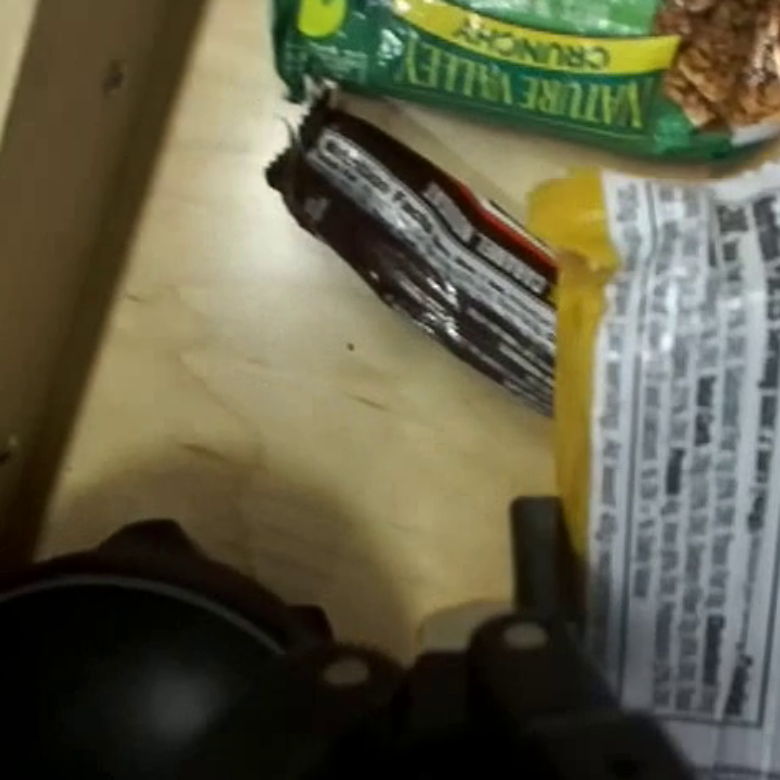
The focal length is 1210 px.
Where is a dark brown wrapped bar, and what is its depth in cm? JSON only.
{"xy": [430, 266], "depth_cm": 29.8}
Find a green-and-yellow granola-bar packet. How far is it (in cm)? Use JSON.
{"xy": [554, 33], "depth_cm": 27.8}
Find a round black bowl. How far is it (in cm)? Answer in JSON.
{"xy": [99, 704], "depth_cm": 36.2}
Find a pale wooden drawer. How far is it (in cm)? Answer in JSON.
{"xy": [223, 374], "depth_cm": 33.9}
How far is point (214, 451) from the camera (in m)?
0.35
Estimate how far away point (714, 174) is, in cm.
31.3
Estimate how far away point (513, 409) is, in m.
0.34
